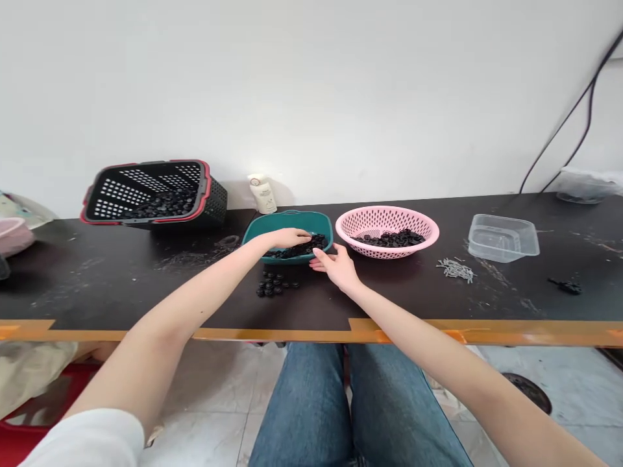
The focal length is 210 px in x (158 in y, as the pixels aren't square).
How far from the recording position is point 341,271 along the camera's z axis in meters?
0.390

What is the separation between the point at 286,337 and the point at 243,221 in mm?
527

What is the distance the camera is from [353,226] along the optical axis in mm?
596

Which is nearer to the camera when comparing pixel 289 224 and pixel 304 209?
pixel 289 224

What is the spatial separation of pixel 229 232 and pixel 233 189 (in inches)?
8.42

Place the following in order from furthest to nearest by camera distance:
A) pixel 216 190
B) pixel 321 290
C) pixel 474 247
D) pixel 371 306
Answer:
pixel 216 190 → pixel 474 247 → pixel 321 290 → pixel 371 306

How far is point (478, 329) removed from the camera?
1.116 ft

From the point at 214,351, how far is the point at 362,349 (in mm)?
910

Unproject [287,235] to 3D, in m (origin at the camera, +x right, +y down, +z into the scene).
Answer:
(-0.048, 0.004, 0.413)

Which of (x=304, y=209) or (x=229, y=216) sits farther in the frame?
(x=304, y=209)

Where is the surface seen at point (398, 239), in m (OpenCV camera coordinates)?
(0.217, 0.020, 0.515)

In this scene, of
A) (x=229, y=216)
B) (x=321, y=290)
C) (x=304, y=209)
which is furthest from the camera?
(x=304, y=209)

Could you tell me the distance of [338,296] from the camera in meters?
0.417

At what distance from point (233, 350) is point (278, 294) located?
89.1cm

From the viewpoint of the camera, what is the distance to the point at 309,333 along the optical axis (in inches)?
14.27

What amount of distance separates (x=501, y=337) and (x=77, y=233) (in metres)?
1.312

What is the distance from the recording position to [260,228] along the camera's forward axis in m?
0.531

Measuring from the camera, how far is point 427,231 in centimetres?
49.7

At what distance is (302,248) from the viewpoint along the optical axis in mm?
506

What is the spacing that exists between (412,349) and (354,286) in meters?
0.139

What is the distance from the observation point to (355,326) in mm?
363

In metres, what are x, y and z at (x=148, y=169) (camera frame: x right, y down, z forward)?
(-0.508, -0.266, 0.637)

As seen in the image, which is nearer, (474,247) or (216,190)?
(474,247)
